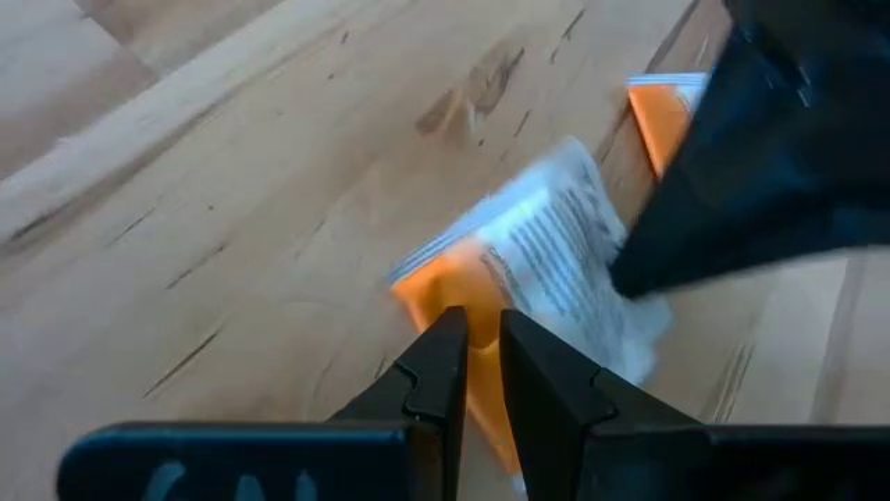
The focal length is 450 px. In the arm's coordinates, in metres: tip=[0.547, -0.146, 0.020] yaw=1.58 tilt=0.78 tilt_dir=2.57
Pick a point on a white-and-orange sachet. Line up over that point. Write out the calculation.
White-and-orange sachet: at (536, 284)
Going straight down, the gripper lands at: (483, 333)
Error right in the picture ≈ 0.013 m
Error up in the picture ≈ 0.013 m
Picture right, in the arm's axes = (cos(yaw), sin(yaw)) = (cos(1.58), sin(1.58)) = (-0.009, 1.000)
Picture up, in the arm's axes = (-sin(yaw), cos(yaw)) = (-1.000, -0.009)
Move = error right × picture right + error up × picture up = 0.013 × (-0.009, 1.000) + 0.013 × (-1.000, -0.009) = (-0.013, 0.013) m
Target = tip + move = (0.547, -0.146) + (-0.013, 0.013) = (0.534, -0.133) m
Length of the move = √((-0.013)² + 0.013²) = 0.018 m
Lined up to begin with (within 0.02 m)? 0.018 < 0.02, so yes
